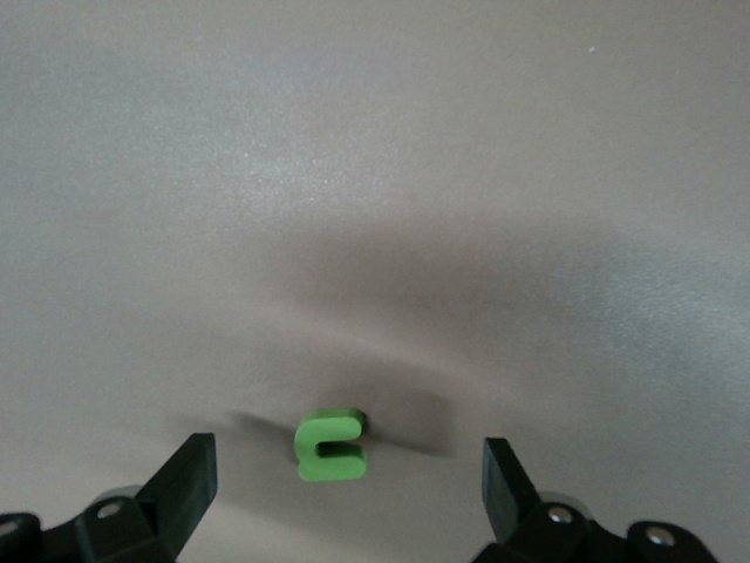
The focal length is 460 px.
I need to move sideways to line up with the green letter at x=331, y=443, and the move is 7 millimeters left.
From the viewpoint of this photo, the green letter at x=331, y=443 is 166 millimeters away.
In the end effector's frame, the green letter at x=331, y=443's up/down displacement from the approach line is 5 millimeters up.
